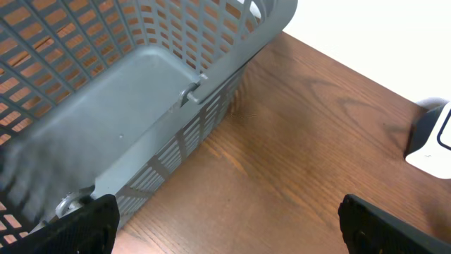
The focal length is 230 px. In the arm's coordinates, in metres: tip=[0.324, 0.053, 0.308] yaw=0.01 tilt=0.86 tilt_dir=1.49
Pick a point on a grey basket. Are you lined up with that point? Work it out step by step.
Grey basket: pixel (134, 62)
Spot straight below the gripper: (204, 220)
Gap right in the image ≈ -0.158 m
Gap up in the image ≈ 0.293 m
Image right, in the arm's axes = (cos(yaw), sin(yaw)) = (cos(0.01), sin(0.01)) = (1.000, 0.010)
Image up, in the arm's axes = (-sin(yaw), cos(yaw)) = (-0.010, 1.000)
Move = gap right · image right + gap up · image up = -0.158 · (1.000, 0.010) + 0.293 · (-0.010, 1.000) = (-0.161, 0.291) m
New position = tip + move = (0.324, 0.053) + (-0.161, 0.291) = (0.163, 0.344) m
Length of the move = √((-0.161)² + 0.291²) = 0.333 m
Lined up (within 0.02 m)? 0.333 ≥ 0.02, so no
